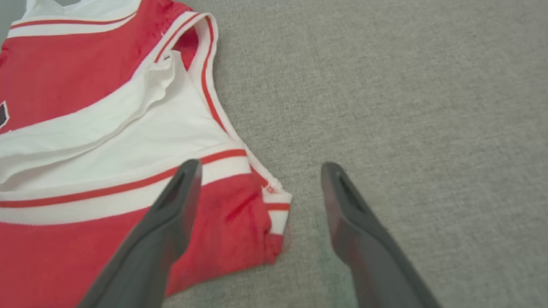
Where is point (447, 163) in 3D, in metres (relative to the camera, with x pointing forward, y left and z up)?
(0.146, -0.082, -0.004)

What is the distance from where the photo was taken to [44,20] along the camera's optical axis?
0.23 m

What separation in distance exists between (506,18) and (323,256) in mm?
188

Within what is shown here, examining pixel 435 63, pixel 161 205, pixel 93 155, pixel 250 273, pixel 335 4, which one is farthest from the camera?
pixel 335 4

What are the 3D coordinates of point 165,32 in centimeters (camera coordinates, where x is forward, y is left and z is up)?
(20.2, 7.3, 8.2)

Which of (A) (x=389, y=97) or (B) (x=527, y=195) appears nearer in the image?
(B) (x=527, y=195)

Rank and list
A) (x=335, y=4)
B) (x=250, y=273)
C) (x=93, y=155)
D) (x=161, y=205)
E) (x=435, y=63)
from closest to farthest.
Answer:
1. (x=161, y=205)
2. (x=250, y=273)
3. (x=93, y=155)
4. (x=435, y=63)
5. (x=335, y=4)

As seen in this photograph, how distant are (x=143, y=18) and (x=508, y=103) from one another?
23.5 centimetres

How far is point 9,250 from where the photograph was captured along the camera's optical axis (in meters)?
0.13

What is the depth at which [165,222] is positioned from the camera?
7.9cm

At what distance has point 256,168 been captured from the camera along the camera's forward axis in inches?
5.93

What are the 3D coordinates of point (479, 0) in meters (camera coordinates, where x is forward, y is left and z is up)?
(0.200, -0.136, 0.101)

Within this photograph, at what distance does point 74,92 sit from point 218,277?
0.523 ft

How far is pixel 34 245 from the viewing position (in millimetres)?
131

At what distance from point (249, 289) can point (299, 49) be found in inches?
5.66

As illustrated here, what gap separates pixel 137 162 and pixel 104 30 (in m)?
0.14

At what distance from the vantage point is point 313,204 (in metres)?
0.14

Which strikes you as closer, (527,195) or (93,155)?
(527,195)

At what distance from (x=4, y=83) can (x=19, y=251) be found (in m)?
0.15

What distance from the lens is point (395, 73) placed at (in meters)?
0.18

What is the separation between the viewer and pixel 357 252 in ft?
0.26

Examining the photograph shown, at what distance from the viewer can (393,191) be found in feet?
0.47

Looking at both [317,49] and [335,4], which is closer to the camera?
[317,49]
